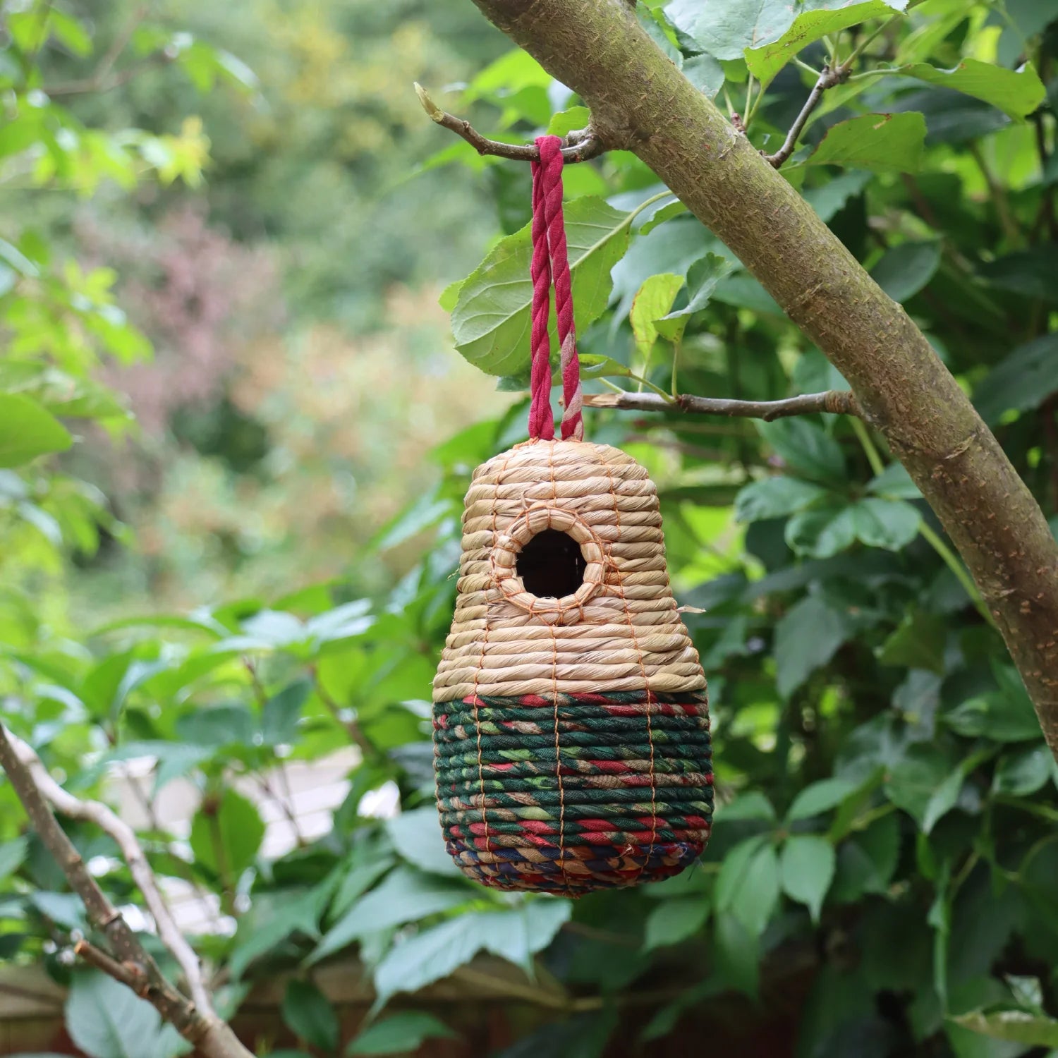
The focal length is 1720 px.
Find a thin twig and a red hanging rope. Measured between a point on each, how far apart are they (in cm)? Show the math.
Thin twig: at (730, 406), depth ≈ 77.8 cm
Red hanging rope: at (542, 300), depth ≈ 77.8 cm
Offset across the image ≈ 9.8 cm
Depth offset = 77.8 - 77.8 = 0.0 cm
Total distance = √(offset across the image² + depth offset²) = √(9.8² + 0.0²) = 9.8 cm
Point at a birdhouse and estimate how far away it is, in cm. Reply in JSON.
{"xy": [567, 680], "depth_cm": 74.3}
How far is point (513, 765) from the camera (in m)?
0.74
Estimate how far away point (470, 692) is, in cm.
75.9
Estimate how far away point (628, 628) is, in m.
0.76
